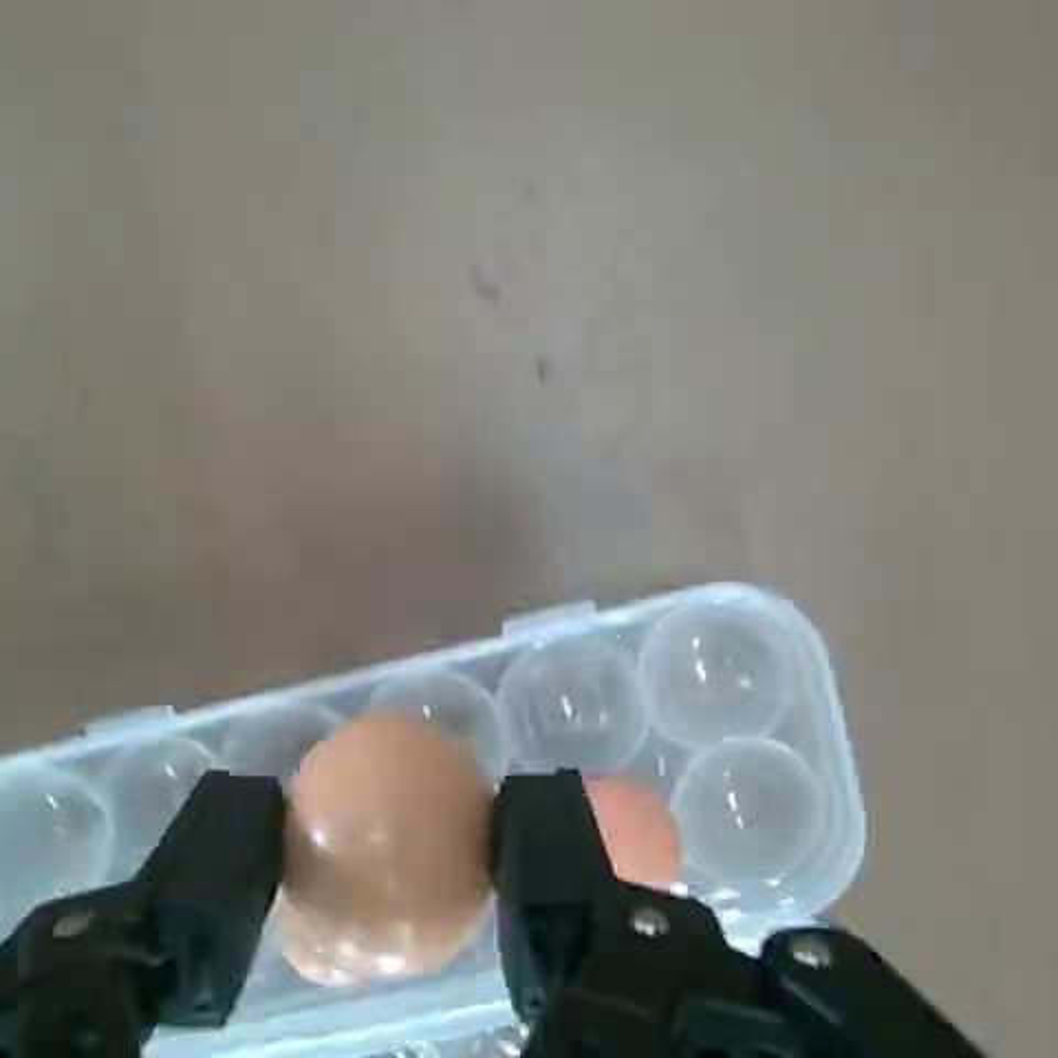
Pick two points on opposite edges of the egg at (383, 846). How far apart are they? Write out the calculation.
Real size ≈ 3.1 cm
Edge pixels: (286, 844), (486, 849)
Size in the image = √((486 - 286)² + (849 - 844)²) = 200 px
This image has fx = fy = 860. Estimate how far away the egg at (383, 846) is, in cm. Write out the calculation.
Depth = focal length × real size / size in the image = 860 × 3.1 / 200 = 13.3 cm
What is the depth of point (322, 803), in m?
0.130
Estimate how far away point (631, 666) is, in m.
0.283
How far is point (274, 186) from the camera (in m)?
0.304
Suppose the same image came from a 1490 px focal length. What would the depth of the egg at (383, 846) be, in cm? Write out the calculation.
Depth = focal length × real size / size in the image = 1490 × 3.1 / 200 = 23.1 cm
